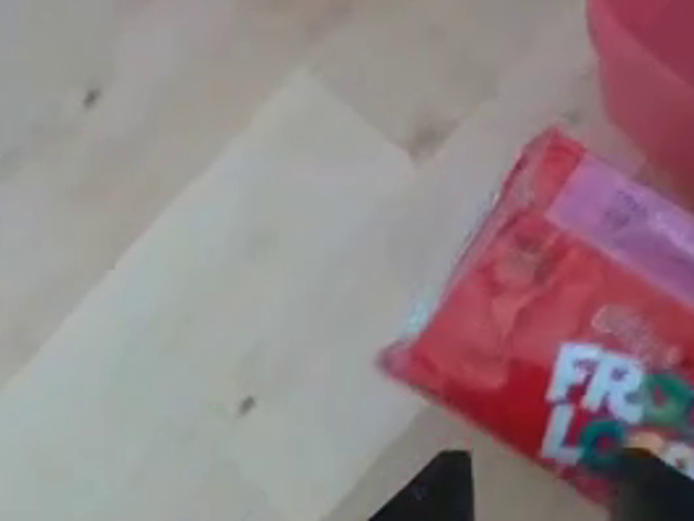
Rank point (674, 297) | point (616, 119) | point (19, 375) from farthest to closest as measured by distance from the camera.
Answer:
1. point (19, 375)
2. point (616, 119)
3. point (674, 297)

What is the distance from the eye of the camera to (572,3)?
240 mm

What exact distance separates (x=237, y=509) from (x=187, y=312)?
2.22 inches

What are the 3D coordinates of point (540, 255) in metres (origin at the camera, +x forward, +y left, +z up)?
(0.111, -0.026, 0.001)

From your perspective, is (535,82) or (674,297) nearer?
(674,297)

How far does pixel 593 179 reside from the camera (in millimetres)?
112

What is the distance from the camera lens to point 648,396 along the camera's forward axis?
0.106 metres

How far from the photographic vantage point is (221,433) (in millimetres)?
239

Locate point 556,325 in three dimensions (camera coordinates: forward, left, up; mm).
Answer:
(109, -28, -9)

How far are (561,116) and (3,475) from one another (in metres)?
0.186

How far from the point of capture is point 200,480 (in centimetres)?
23.8

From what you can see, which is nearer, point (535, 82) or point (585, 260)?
point (585, 260)

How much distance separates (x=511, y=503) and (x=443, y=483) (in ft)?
0.463

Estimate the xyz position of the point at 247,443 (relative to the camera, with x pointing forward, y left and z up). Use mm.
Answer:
(237, 27, -51)

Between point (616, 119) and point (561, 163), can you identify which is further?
point (616, 119)

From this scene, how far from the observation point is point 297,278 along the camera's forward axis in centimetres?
24.2

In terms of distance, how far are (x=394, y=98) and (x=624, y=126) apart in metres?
0.065

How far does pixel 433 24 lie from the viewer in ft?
0.808

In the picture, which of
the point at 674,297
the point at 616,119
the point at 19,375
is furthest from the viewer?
the point at 19,375

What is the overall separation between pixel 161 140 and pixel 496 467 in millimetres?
133

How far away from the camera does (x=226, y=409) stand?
9.42 inches

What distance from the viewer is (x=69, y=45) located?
0.866 feet

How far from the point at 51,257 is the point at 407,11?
0.123 m
